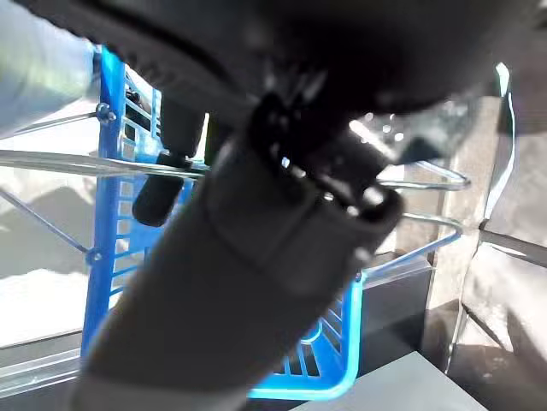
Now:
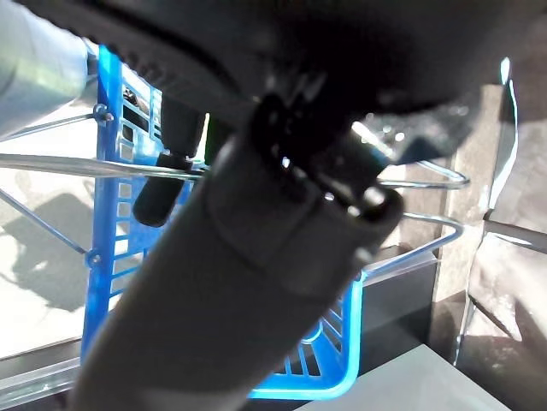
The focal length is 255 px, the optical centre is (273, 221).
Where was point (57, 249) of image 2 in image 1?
[57, 246]
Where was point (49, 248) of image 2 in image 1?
[51, 246]
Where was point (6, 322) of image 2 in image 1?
[4, 315]
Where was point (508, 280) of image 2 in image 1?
[501, 290]
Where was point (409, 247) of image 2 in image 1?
[405, 252]
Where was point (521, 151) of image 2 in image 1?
[518, 163]
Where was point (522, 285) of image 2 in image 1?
[515, 296]
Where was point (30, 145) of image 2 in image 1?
[34, 143]
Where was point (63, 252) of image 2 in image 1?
[63, 248]
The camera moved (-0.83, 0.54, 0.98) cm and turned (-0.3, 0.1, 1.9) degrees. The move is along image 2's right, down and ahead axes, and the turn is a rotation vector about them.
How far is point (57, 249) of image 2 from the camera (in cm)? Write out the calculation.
In image 1: (57, 246)
Lens distortion: small
Without the rotation = (57, 246) rotated by (0.3, -0.1, -1.9) degrees = (57, 252)
Parallax in y = 252 - 249 = 3 px, too small to triangulate
Estimated depth ~ 43.9 cm
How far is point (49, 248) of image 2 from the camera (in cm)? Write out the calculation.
In image 1: (51, 246)
Lens distortion: small
Without the rotation = (51, 246) rotated by (0.3, -0.1, -1.9) degrees = (51, 252)
Parallax in y = 252 - 248 = 4 px, too small to triangulate
Estimated depth ~ 43.4 cm
